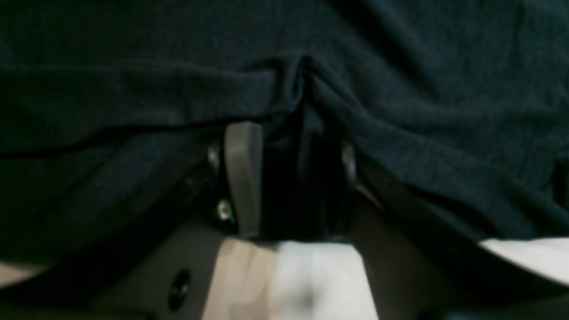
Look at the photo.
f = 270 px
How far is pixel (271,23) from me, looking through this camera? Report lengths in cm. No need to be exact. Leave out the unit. 13
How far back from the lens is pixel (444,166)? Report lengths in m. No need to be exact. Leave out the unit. 0.13
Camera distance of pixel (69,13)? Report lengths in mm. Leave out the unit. 134
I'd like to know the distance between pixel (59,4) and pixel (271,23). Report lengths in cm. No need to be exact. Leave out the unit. 11
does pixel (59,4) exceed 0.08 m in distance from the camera Yes.
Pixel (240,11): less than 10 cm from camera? No.
